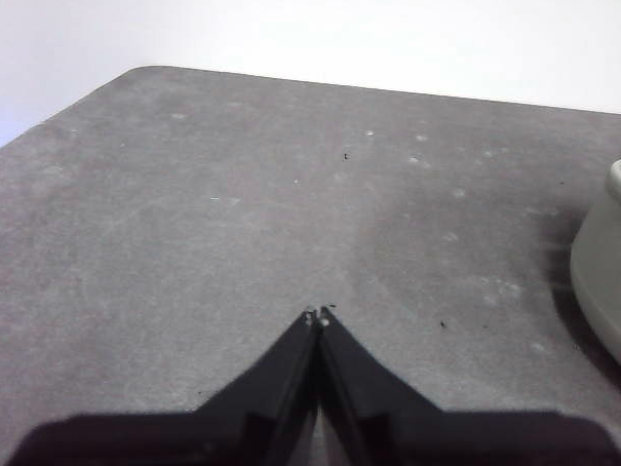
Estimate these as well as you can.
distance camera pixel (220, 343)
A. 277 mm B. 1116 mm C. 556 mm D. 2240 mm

A

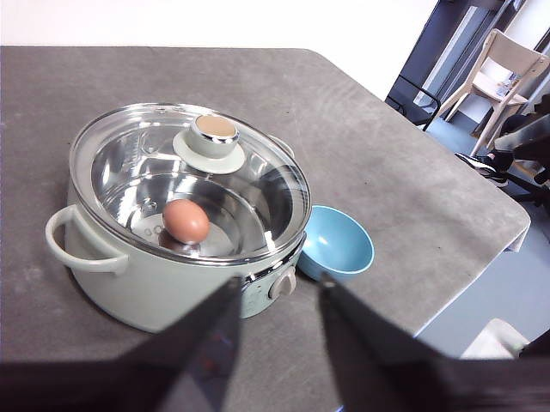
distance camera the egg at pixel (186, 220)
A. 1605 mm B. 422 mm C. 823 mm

B

